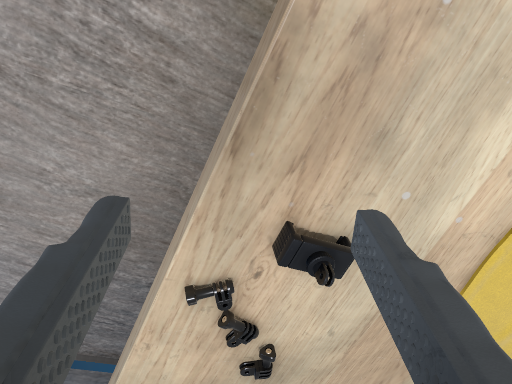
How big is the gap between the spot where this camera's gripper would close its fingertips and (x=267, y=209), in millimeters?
233

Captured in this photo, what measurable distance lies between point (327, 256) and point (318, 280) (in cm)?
2.2

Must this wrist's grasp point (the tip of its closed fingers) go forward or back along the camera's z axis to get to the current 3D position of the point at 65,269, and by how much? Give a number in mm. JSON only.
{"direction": "back", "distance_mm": 54}

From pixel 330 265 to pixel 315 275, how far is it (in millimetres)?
16

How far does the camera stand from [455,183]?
424 mm

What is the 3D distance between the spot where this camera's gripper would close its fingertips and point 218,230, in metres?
0.239

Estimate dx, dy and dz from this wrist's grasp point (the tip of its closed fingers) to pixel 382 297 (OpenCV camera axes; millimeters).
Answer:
(42, 19, -32)

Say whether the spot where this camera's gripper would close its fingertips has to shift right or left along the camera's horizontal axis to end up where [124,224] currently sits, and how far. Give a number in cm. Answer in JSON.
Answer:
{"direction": "left", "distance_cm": 4.0}

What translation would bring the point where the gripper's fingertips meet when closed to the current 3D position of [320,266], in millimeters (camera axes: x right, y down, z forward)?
(60, 52, 227)

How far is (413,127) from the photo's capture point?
38.1 centimetres

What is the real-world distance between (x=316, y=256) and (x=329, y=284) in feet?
0.085

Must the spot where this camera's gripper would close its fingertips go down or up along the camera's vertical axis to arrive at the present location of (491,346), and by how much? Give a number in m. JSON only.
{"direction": "down", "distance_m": 0.022}

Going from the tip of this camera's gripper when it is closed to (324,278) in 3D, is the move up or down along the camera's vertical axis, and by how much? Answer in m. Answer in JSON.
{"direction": "down", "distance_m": 0.061}

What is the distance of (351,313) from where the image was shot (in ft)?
1.643

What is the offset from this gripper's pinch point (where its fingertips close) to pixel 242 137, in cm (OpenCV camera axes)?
(-0.6, -5.4, 18.9)

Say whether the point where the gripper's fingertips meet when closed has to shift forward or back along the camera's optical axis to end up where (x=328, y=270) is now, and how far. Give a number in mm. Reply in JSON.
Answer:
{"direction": "forward", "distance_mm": 225}

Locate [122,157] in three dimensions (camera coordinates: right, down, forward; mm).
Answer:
(-383, -99, 1316)

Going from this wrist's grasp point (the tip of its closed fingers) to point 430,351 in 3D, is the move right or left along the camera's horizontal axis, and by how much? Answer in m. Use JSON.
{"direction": "right", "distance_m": 0.044}

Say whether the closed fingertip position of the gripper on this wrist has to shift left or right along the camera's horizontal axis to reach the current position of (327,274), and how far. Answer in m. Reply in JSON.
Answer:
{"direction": "right", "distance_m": 0.064}

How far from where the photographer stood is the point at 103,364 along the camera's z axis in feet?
5.730
